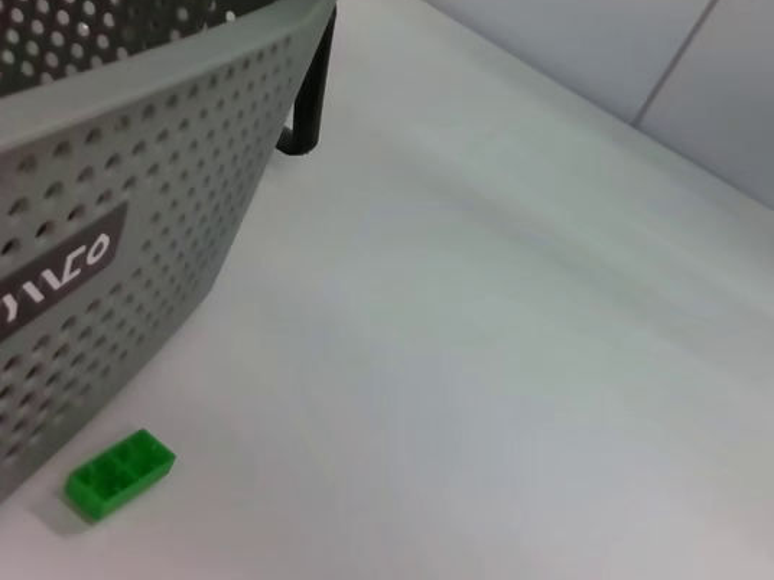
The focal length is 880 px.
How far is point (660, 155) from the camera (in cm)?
84.4
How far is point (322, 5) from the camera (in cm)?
26.1
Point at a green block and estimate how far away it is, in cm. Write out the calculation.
Position in the image: (130, 466)
Edges: (104, 451), (135, 497)
Size in the image = √((135 - 104)² + (497 - 451)²) = 55 px
Physical size ≈ 1.8 cm
Depth = focal length × physical size / size in the image = 880 × 1.8 / 55 = 28.8 cm
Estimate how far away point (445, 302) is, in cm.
47.2
